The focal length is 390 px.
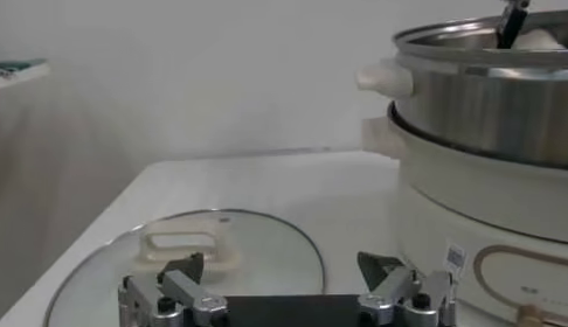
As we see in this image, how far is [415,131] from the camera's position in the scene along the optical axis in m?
0.328

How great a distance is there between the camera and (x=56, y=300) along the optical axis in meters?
0.371

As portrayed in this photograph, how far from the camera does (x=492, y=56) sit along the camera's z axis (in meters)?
0.250

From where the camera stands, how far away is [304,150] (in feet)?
2.328

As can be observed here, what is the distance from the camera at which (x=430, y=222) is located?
0.337 meters

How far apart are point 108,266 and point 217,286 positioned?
0.457ft

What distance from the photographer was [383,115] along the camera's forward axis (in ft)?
2.231

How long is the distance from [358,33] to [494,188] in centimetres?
42.0

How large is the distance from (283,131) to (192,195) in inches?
8.36

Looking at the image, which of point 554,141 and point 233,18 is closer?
point 554,141

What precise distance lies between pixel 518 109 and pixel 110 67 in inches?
25.14

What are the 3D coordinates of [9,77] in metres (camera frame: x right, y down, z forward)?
(-0.359, -0.112, 0.479)

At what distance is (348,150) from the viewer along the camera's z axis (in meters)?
0.701

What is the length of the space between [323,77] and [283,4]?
0.135 m

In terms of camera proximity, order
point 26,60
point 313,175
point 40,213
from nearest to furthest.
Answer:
point 313,175, point 26,60, point 40,213

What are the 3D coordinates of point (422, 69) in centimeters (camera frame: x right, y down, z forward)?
(10.6, -7.2, 30.2)

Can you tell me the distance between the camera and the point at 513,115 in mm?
253

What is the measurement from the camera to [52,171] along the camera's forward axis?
0.754 meters

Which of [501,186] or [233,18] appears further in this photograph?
[233,18]

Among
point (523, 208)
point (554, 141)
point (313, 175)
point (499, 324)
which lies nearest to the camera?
point (554, 141)

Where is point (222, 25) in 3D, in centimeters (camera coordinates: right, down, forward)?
(-10.3, -23.0, 63.6)

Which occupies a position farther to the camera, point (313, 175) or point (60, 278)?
point (313, 175)

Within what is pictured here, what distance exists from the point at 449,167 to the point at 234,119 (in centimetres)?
45.9
